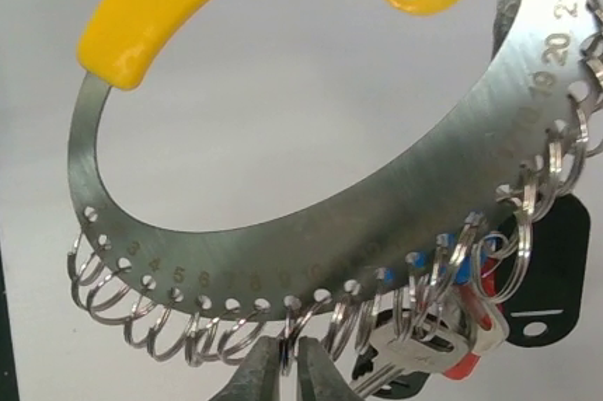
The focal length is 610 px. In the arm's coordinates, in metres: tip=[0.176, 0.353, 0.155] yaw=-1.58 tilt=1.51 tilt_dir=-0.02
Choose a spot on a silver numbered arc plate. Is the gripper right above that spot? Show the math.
Silver numbered arc plate: at (324, 247)
Going straight down, the gripper lands at: (286, 348)
Gap right in the image ≈ 0.007 m
Gap up in the image ≈ 0.011 m
Image right, in the arm's axes = (cos(yaw), sin(yaw)) = (cos(-1.58), sin(-1.58)) = (-0.009, -1.000)
Image up, in the arm's axes = (-sin(yaw), cos(yaw)) = (1.000, -0.009)
Move = gap right × image right + gap up × image up = 0.007 × (-0.009, -1.000) + 0.011 × (1.000, -0.009) = (0.011, -0.007) m
New position = tip + move = (0.176, 0.353) + (0.011, -0.007) = (0.187, 0.346) m
Length of the move = √(0.011² + (-0.007)²) = 0.013 m
Lined up (within 0.02 m)? 0.013 < 0.02, so yes
